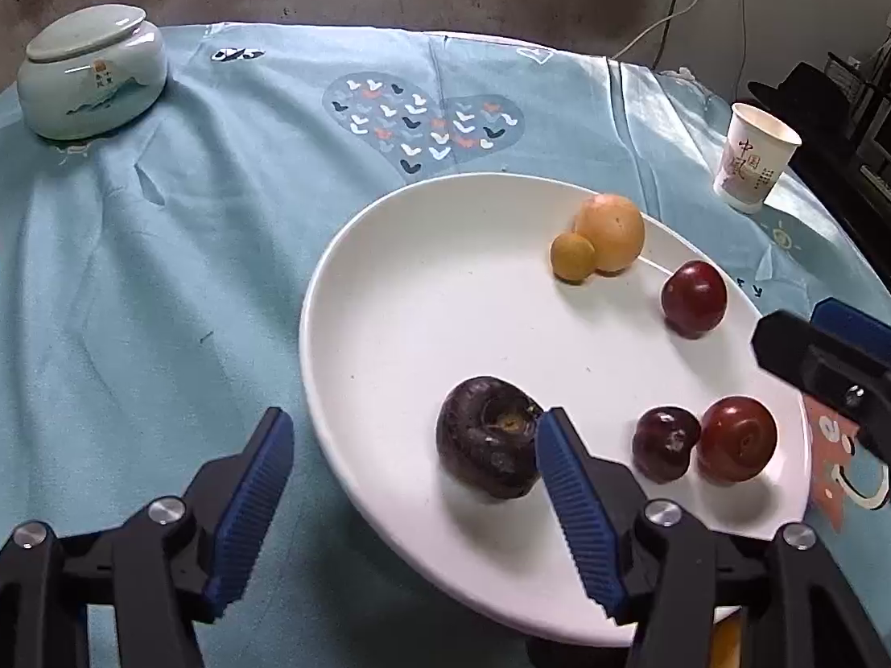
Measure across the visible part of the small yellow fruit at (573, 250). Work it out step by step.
Real span ≈ 2.8 cm
Endpoints: (573, 232), (573, 282)
Span in pixels = 282 − 232 = 50 px
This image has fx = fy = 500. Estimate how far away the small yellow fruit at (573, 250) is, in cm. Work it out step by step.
Distance = focal length × real span ÷ span in pixels = 500 × 2.8 ÷ 50 = 28.0 cm
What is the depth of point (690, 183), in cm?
38.7
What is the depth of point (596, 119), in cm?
44.2
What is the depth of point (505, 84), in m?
0.45
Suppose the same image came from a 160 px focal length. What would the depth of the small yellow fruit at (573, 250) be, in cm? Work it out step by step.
Distance = focal length × real span ÷ span in pixels = 160 × 2.8 ÷ 50 = 9.0 cm
